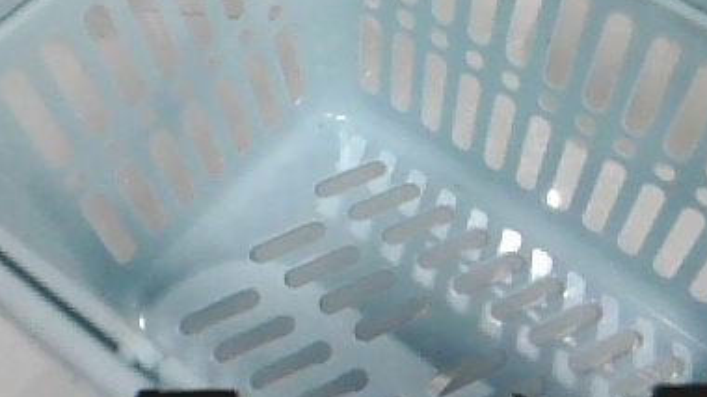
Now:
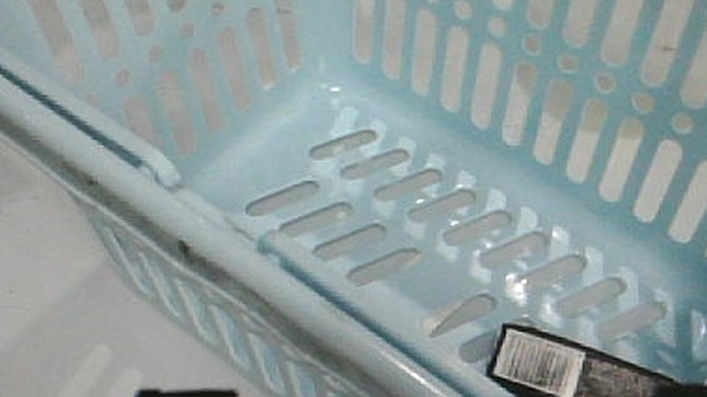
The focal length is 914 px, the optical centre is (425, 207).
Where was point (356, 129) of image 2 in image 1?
[364, 161]
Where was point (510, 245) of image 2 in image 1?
[523, 293]
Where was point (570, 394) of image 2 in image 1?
out of view
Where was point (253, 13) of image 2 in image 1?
[252, 57]
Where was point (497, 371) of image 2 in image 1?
out of view
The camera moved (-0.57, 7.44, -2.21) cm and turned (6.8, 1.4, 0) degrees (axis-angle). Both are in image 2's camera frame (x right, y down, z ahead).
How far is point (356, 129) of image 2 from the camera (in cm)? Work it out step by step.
In image 1: (364, 161)
Lens distortion: small
Corrected for the turn = (364, 161) rotated by (-6.8, -1.4, 0) degrees = (341, 270)
Shift in y = 270 - 129 = 141 px
Pixels from centre = 270 - 207 = 63 px
Depth = (focal length * move down - pixels from centre * move ahead) / shift = (914 * 7.44 - 63 * (-2.21)) / 141 = (6800.16 - (-139.23)) / 141 = 6939.39 / 141 = 49.2 cm
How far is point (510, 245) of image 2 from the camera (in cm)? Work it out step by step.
In image 1: (523, 293)
Lens distortion: small
Corrected for the turn = (523, 293) rotated by (-6.8, -1.4, 0) degrees = (502, 404)
Shift in y = 404 - 245 = 159 px
Pixels from centre = 404 - 207 = 197 px
Depth = (focal length * move down - pixels from centre * move ahead) / shift = (914 * 7.44 - 197 * (-2.21)) / 159 = (6800.16 - (-435.37)) / 159 = 7235.53 / 159 = 45.5 cm
